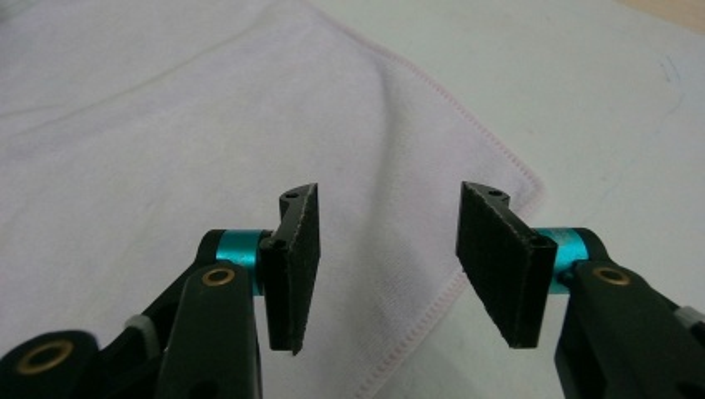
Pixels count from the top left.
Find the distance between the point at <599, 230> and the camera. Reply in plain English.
The point at <599, 230> sits about 155 mm away.
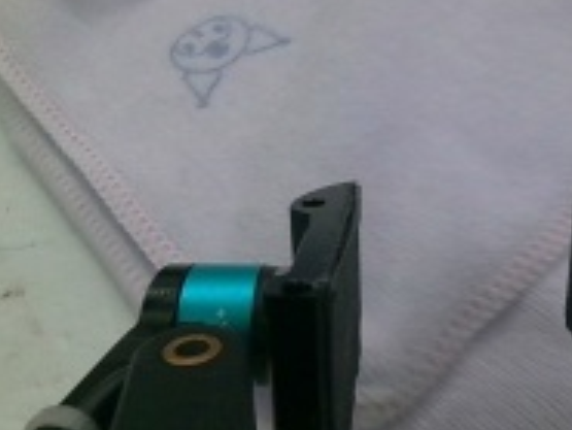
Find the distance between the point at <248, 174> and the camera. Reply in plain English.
The point at <248, 174> sits about 151 mm away.
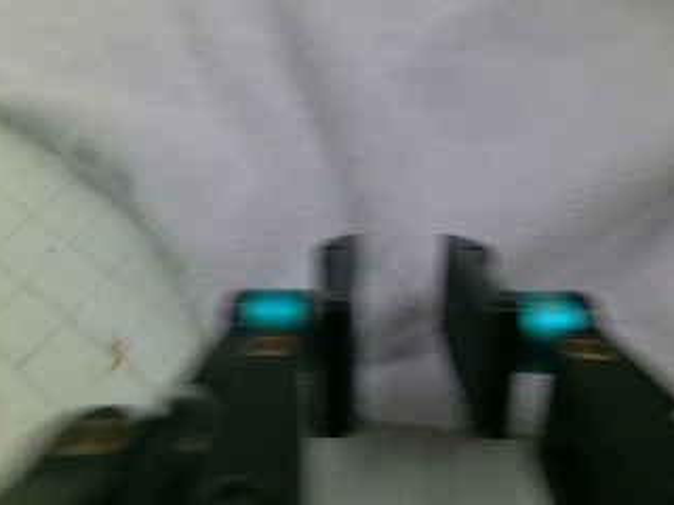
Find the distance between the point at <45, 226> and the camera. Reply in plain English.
The point at <45, 226> sits about 177 mm away.
